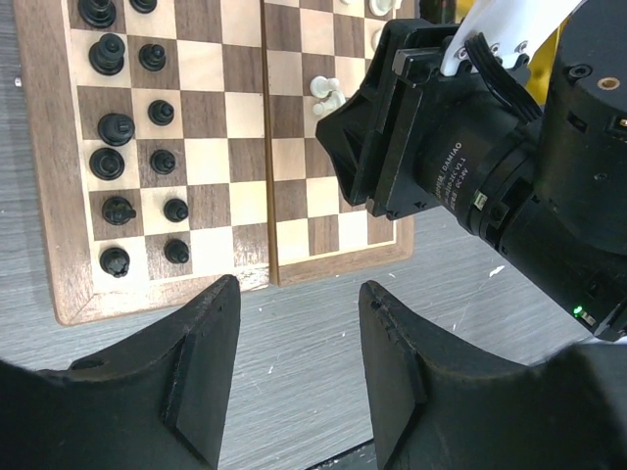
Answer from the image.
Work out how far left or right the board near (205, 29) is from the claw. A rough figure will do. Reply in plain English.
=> The off-center distance of the board near (205, 29) from the gripper centerline is 6 cm to the left.
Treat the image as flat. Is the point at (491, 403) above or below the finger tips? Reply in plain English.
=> In the image, the point at (491, 403) is below the finger tips.
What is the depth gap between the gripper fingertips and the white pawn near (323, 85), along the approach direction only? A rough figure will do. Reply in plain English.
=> Measured along the approach axis, the fingertips are short of the white pawn near (323, 85) by 21 cm.
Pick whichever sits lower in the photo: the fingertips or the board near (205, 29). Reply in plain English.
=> The fingertips are lower in the photo.
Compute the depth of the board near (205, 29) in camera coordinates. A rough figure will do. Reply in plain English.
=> From the lens, the board near (205, 29) is about 27 cm away.
